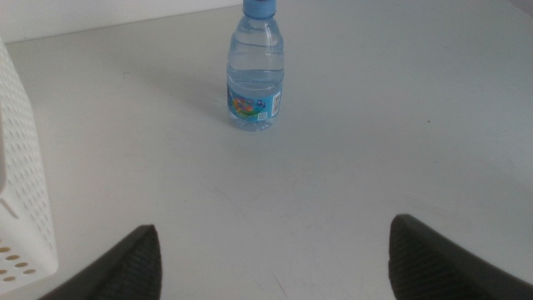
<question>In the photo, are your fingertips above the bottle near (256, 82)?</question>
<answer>No.</answer>
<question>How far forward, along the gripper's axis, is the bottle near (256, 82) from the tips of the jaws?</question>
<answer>The approach-axis offset between the TCP and the bottle near (256, 82) is 12.2 in.</answer>
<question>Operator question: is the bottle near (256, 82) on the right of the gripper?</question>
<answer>no</answer>
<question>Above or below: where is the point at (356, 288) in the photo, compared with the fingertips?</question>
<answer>The point at (356, 288) appears below the fingertips in the photo.</answer>
